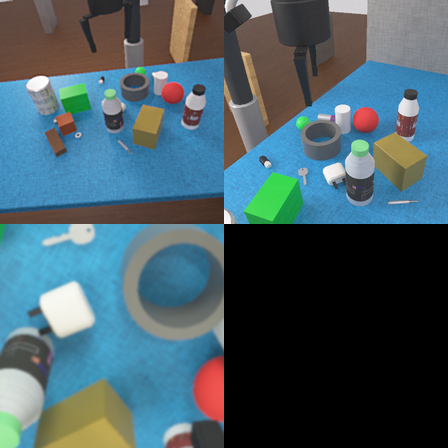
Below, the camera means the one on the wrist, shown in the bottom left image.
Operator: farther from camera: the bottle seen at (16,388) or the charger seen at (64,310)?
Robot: the charger
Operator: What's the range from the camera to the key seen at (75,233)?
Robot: 306 mm
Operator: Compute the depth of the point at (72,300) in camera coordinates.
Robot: 315 mm
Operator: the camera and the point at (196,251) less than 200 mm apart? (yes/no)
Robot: no
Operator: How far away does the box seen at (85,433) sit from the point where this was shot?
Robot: 330 mm
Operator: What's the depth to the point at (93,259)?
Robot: 322 mm
